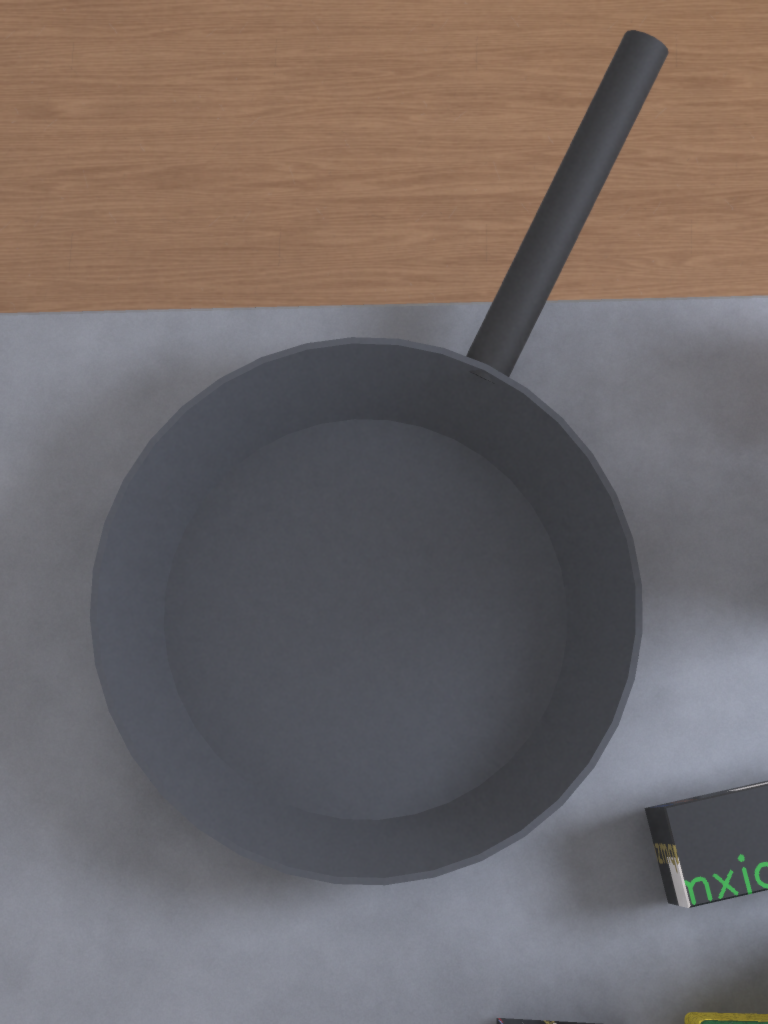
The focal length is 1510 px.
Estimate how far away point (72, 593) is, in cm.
69.6
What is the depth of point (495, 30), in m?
1.801
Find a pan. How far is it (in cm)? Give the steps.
Position in the image: (380, 582)
Opposite edges: (344, 338), (633, 682)
Size in pixels = sqrt((633 - 344)**2 + (682 - 338)**2) = 449 px
Real size ~ 19.9 cm
Distance = focal length * real size / size in pixels = 1510 * 19.9 / 449 = 66.9 cm
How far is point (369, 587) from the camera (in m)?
0.696
